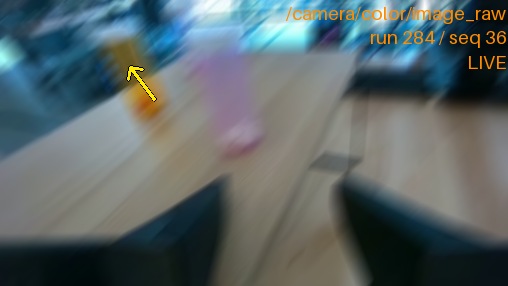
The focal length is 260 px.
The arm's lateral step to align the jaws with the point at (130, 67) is 10cm to the left.
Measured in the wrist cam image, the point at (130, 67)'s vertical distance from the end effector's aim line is 5cm up.
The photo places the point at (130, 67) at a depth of 17cm.
